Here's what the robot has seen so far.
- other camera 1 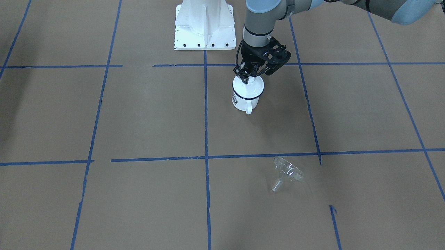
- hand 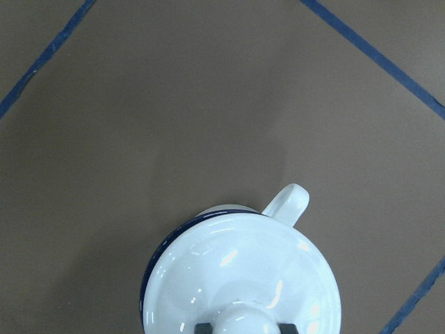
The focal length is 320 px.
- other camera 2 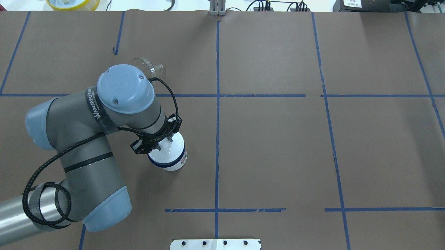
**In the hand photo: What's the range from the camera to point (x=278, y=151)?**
291 mm.

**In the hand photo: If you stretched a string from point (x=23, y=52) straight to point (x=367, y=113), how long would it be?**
319 mm.

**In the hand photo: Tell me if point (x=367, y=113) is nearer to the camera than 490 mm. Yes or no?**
Yes.

